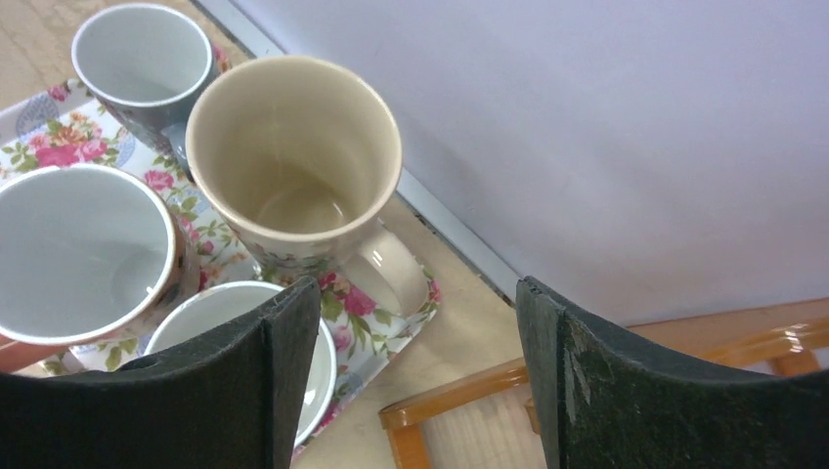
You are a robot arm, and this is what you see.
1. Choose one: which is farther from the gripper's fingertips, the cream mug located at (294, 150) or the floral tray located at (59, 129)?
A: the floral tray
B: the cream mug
A: the floral tray
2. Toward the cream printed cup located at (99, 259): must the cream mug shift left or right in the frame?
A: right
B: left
B: left
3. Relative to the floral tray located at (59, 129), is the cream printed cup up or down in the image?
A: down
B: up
A: down
